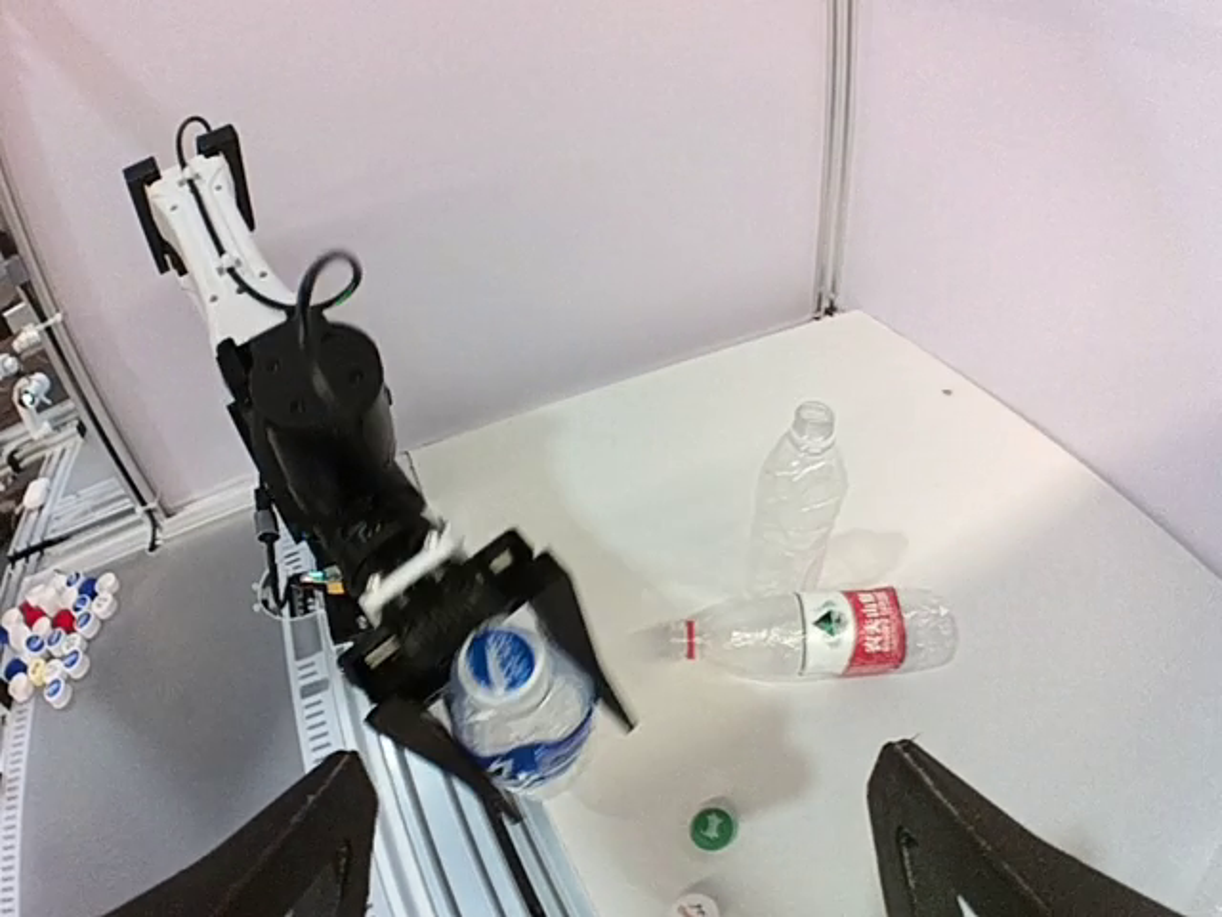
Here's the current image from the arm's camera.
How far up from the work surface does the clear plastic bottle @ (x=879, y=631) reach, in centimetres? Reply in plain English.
The clear plastic bottle @ (x=879, y=631) stands 6.0 cm high.
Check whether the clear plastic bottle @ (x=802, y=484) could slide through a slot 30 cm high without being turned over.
yes
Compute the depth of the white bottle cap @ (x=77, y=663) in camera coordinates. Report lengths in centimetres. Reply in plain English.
The z-distance from the camera to the white bottle cap @ (x=77, y=663) is 50.4 cm.
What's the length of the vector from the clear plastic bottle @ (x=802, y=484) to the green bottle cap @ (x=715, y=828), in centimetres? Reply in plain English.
distance from the clear plastic bottle @ (x=802, y=484) to the green bottle cap @ (x=715, y=828) is roughly 24.5 cm
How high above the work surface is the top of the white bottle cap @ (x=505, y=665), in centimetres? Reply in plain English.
The top of the white bottle cap @ (x=505, y=665) is 28.0 cm above the work surface.
